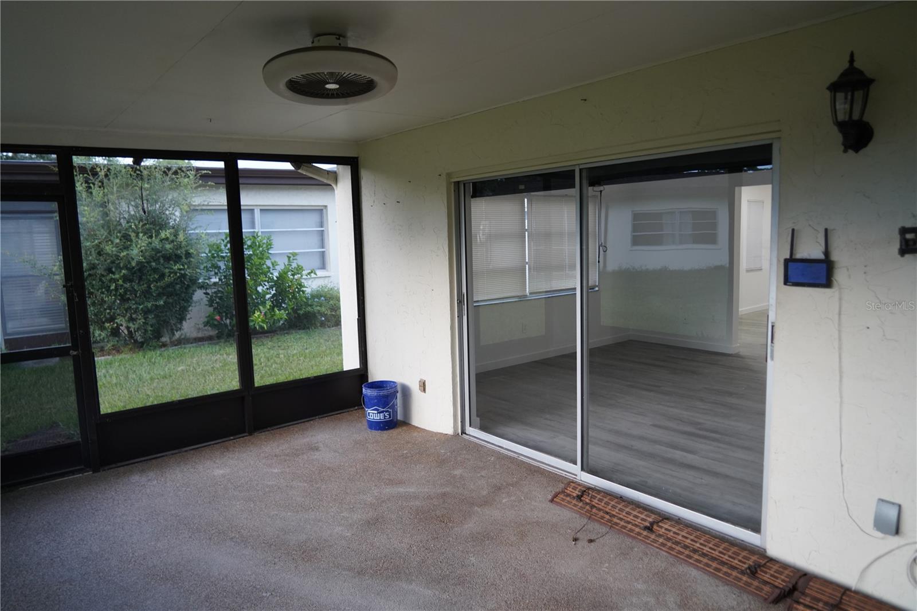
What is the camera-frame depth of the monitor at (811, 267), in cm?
273.0
